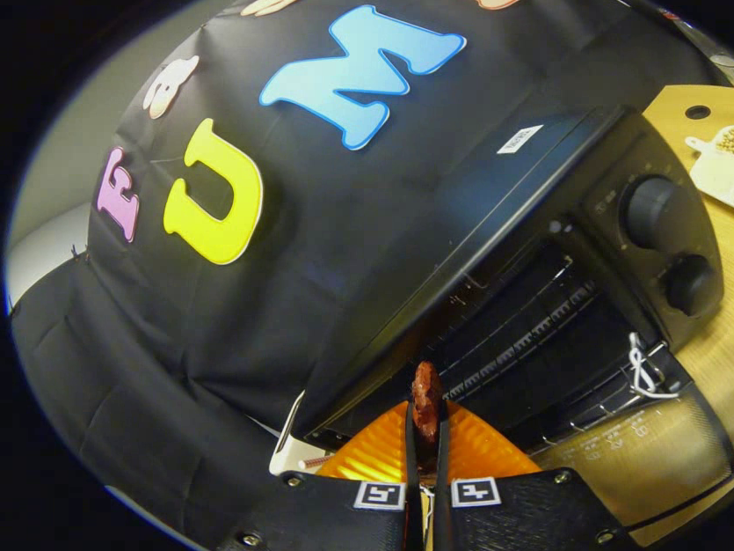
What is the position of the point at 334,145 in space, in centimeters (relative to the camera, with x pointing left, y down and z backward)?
(6.8, -25.9, -45.4)

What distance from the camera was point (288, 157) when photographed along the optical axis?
475 millimetres

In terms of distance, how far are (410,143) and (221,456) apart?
4.221 feet

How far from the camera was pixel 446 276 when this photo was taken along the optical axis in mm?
117

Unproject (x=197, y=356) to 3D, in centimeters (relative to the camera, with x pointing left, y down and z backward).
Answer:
(53.4, 26.5, -71.9)

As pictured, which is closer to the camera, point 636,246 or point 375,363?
point 636,246

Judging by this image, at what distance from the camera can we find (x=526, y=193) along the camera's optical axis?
3.64 inches

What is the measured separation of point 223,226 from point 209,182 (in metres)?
0.112

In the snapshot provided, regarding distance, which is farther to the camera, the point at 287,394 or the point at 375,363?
the point at 287,394

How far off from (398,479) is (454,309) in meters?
0.080

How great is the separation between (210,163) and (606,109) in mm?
607

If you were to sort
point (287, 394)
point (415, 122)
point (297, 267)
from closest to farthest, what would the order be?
point (415, 122) → point (297, 267) → point (287, 394)

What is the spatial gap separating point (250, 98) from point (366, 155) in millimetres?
293

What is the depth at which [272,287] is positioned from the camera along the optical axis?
588 millimetres

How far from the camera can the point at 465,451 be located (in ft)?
0.254

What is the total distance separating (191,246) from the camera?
56.7 centimetres

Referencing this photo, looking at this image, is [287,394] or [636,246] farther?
[287,394]

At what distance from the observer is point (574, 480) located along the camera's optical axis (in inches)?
1.62

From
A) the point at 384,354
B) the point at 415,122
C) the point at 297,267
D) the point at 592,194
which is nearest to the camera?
the point at 592,194

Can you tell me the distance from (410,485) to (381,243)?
1.509ft

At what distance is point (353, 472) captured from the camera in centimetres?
7.2

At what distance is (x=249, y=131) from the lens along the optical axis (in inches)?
17.89

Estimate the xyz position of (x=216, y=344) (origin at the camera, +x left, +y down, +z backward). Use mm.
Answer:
(426, 205, -684)
